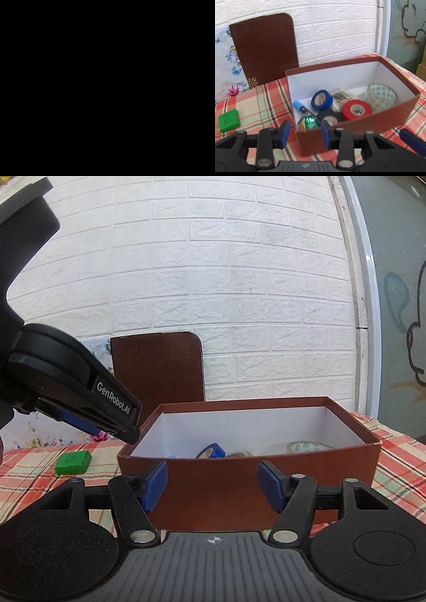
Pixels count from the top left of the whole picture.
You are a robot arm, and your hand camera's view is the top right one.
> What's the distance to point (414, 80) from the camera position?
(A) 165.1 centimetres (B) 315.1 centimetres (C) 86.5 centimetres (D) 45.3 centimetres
(D) 45.3 centimetres
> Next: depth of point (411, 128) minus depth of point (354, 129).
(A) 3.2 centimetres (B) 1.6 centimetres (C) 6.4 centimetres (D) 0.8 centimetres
(C) 6.4 centimetres
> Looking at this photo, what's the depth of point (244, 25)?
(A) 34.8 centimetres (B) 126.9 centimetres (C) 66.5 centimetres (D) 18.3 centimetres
(A) 34.8 centimetres
